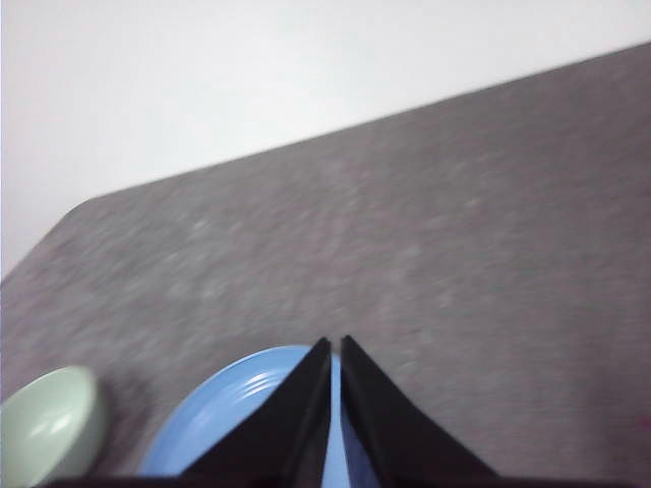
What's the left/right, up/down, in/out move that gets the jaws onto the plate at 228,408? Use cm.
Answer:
9.1 cm to the left; 20.4 cm down; 21.3 cm forward
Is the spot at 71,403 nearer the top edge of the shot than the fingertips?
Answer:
no
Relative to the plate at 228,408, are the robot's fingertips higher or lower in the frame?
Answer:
higher
